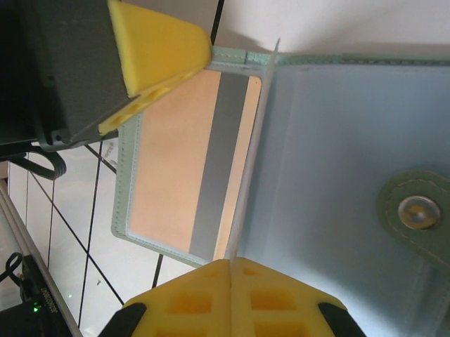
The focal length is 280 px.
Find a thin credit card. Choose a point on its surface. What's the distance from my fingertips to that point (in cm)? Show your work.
Where the fingertips would meet: at (230, 273), depth ≈ 9.3 cm
Thin credit card: at (195, 133), depth ≈ 13.0 cm
Forward = object depth - fingertip depth = 13.0 - 9.3 = 3.7 cm
Right of the fingertips ≈ -1.6 cm
Down from the fingertips ≈ -5.2 cm
Straight-line distance = sqrt(forward^2 + right^2 + down^2) = sqrt(3.7^2 + (-1.6)^2 + (-5.2)^2) = 6.6 cm
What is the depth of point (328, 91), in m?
0.102
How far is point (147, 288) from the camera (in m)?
0.197
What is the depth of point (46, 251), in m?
0.355
